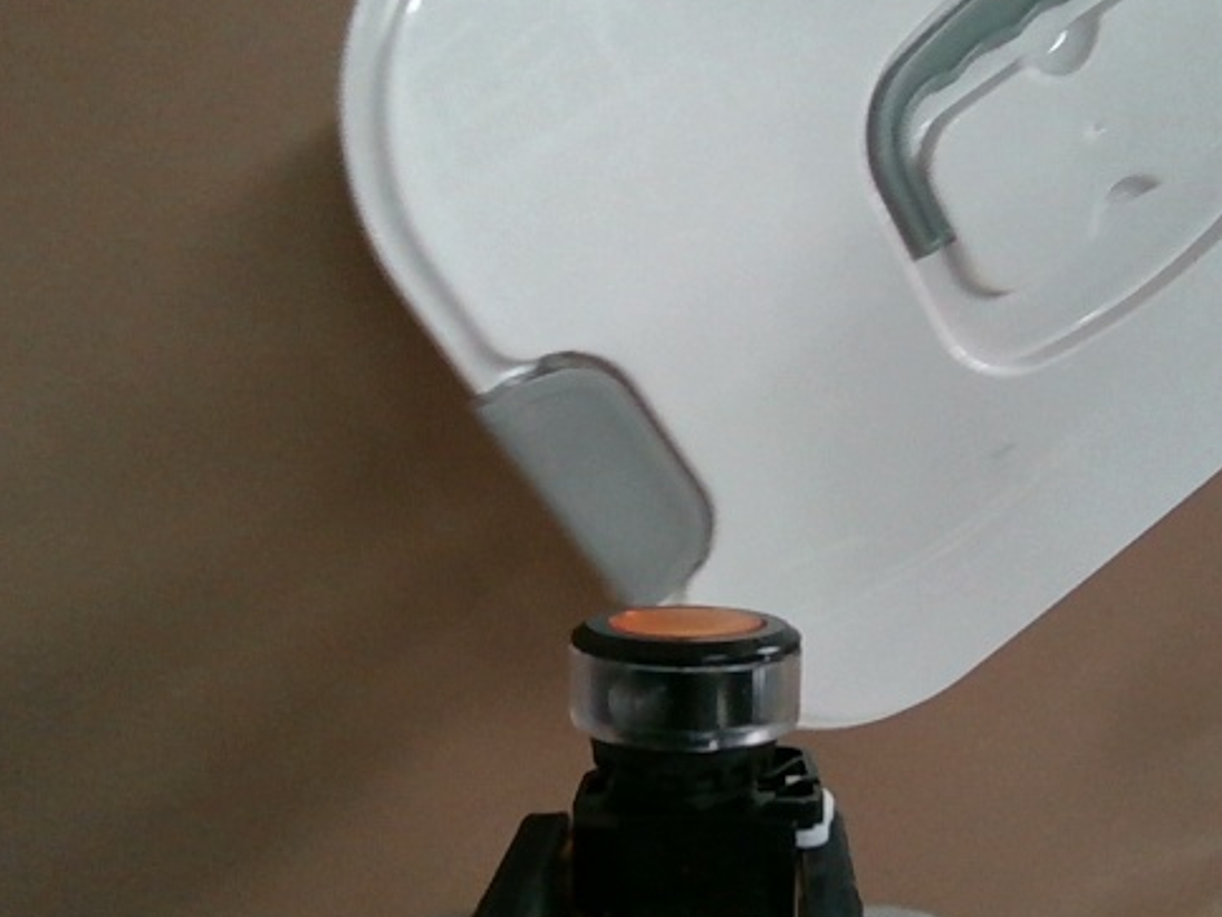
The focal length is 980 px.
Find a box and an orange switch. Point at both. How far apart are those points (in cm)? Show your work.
Box: pixel (940, 261), depth ≈ 24.9 cm
Orange switch: pixel (682, 718), depth ≈ 13.7 cm
Difference in the image plane ≈ 10.8 cm
Depth difference = 24.9 - 13.7 = 11.2 cm
Total distance = √(difference in the image plane² + depth difference²) = √(10.8² + 11.2²) = 15.6 cm
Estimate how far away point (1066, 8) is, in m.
0.241
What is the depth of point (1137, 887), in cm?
57.2
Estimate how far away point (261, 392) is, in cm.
33.6
